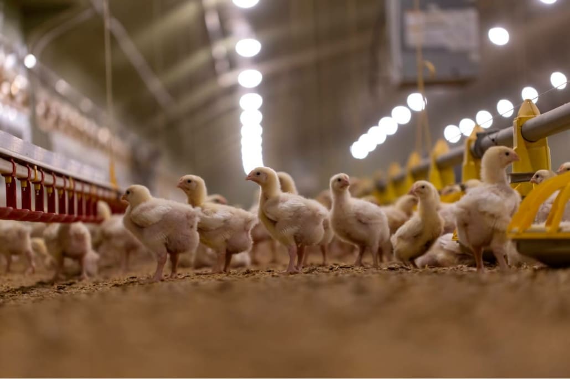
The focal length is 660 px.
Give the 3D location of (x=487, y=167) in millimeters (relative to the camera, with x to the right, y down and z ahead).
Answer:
(1235, -133, 4027)

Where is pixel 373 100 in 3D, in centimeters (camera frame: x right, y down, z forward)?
(216, -216, 1608)

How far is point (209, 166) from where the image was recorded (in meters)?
18.4

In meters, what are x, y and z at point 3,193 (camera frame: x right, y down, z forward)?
(-3.58, 0.05, 8.37)

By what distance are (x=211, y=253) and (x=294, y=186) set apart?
1436 mm

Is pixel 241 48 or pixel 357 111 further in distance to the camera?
pixel 357 111

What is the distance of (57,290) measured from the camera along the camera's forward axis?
192 inches

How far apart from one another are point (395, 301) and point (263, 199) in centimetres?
257

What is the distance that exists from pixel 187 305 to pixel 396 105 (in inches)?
422

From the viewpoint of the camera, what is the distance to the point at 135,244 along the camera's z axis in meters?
7.25

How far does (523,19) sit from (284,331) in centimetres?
812

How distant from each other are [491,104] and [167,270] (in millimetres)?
3606

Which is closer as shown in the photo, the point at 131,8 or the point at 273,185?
the point at 273,185

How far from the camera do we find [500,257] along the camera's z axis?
3816 millimetres

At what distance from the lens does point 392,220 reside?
587 cm

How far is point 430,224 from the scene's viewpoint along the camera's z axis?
468 centimetres

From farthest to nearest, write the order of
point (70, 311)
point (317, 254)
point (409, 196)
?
point (317, 254)
point (409, 196)
point (70, 311)

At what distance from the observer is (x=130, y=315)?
2270mm

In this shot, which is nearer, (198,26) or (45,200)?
(45,200)

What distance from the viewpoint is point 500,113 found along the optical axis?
5.40 metres

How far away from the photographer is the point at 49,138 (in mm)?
11141

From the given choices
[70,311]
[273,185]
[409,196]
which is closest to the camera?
[70,311]

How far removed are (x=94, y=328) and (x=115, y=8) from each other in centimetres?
1078
